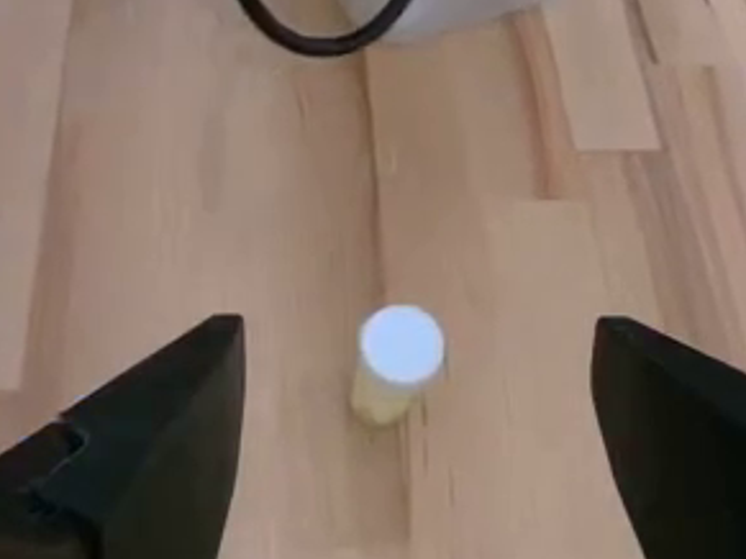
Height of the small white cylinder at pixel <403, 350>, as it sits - 6.2 cm.
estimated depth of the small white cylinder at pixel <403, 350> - 25.8 cm.
